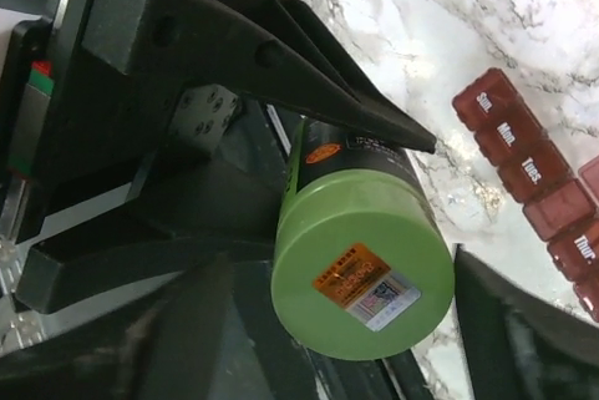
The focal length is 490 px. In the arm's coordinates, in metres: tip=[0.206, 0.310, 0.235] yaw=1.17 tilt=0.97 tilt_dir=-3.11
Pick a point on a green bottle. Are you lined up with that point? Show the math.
Green bottle: pixel (364, 268)
Spot straight below the gripper: (340, 260)
Offset right in the picture ≈ 0.019 m
Offset up in the picture ≈ 0.001 m
Picture right, in the arm's axes = (cos(yaw), sin(yaw)) = (cos(1.17), sin(1.17)) = (0.390, 0.921)
Picture up, in the arm's axes = (-sin(yaw), cos(yaw)) = (-0.921, 0.390)
Move = offset right × picture right + offset up × picture up = 0.019 × (0.390, 0.921) + 0.001 × (-0.921, 0.390) = (0.006, 0.018) m
Goal = tip + move = (0.206, 0.310) + (0.006, 0.018) = (0.212, 0.328) m
Distance to move = √(0.006² + 0.018²) = 0.019 m
Lined up (within 0.02 m)? 0.019 < 0.02, so yes
